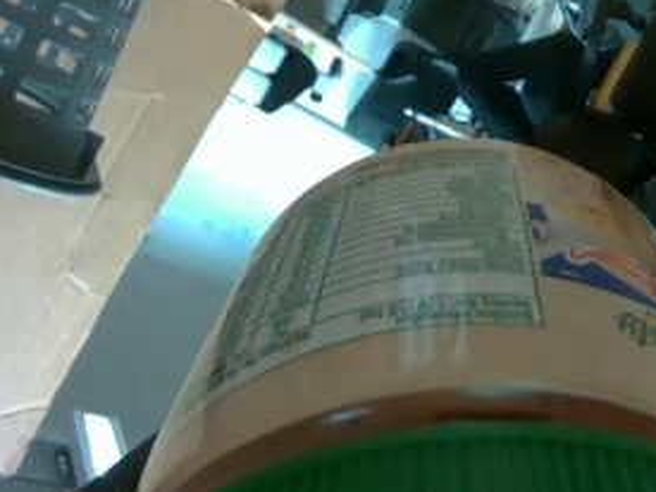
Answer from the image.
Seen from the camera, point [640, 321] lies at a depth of 2.7 inches.
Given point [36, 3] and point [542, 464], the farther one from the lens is point [36, 3].
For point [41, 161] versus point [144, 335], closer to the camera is point [41, 161].
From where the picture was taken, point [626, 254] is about 3.2 inches away.
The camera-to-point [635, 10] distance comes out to 15.6 inches.
